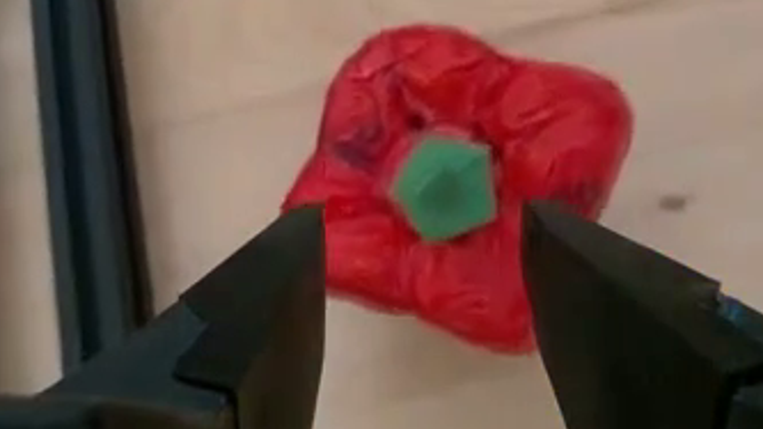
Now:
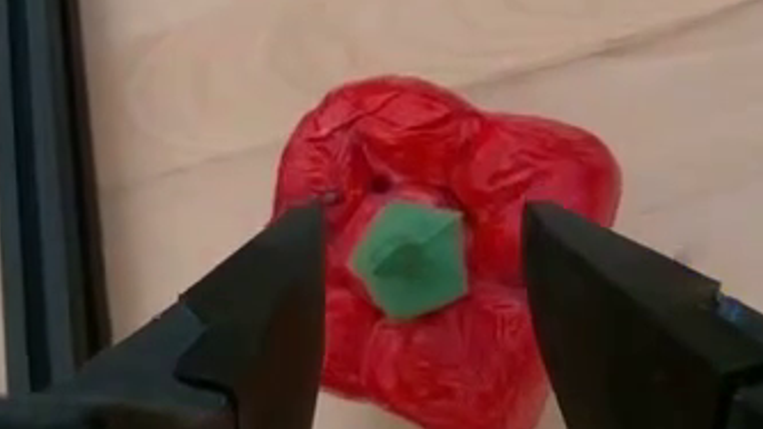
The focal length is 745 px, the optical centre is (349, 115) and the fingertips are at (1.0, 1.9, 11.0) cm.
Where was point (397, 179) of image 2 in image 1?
[432, 117]
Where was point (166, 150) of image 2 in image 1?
[197, 94]
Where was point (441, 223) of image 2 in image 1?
[471, 156]
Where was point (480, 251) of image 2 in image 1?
[507, 180]
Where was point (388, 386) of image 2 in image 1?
[424, 299]
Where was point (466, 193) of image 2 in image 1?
[495, 130]
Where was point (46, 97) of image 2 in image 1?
[86, 42]
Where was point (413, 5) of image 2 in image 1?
out of view
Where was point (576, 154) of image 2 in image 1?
[595, 98]
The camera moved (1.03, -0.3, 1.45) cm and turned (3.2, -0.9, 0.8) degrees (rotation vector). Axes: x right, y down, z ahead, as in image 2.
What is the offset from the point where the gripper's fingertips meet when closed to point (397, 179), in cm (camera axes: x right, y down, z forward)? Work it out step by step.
In image 1: (432, 117)
Lens distortion: small
Corrected for the turn = (432, 117) rotated by (-3.2, 0.9, -0.8) degrees = (444, 157)
Parallax in x = 444 - 397 = 47 px
Pixels from centre = 444 - 349 = 95 px
Depth = (focal length * move right - pixels from centre * move ahead) / parallax = (745 * 1.03 - 95 * 1.45) / 47 = (767.35 - 137.75) / 47 = 629.6 / 47 = 13.4 cm
Right of the camera = (x - centre x) * depth / focal length = (397 - 349) * 13.4 / 745 = 0.9 cm
Down from the camera = (y - centre y) * depth / focal length = (179 - 115) * 13.4 / 745 = 1.2 cm
Offset = (right, down, depth) - fingertips = (0.9, 1.2, 13.4) - (1.0, 1.9, 11.0) = (-0.1, -0.7, 2.4) cm
If I closed now, would that point be between the fingertips? no
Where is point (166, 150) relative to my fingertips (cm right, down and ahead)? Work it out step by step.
In image 1: (197, 94)
Lens distortion: small
Corrected for the turn = (197, 94) rotated by (-3.2, 0.9, -0.8) degrees = (209, 138)
Parallax in x = 209 - 166 = 43 px
Pixels from centre = 209 - 349 = -140 px
Depth = (focal length * move right - pixels from centre * move ahead) / parallax = (745 * 1.03 - (-140) * 1.45) / 43 = (767.35 - (-203)) / 43 = 970.35 / 43 = 22.6 cm
Right of the camera = (x - centre x) * depth / focal length = (166 - 349) * 22.6 / 745 = -5.6 cm
Down from the camera = (y - centre y) * depth / focal length = (150 - 115) * 22.6 / 745 = 1.1 cm
Offset = (right, down, depth) - fingertips = (-5.6, 1.1, 22.6) - (1.0, 1.9, 11.0) = (-6.6, -0.8, 11.6) cm
If I closed now, would that point be between the fingertips? no
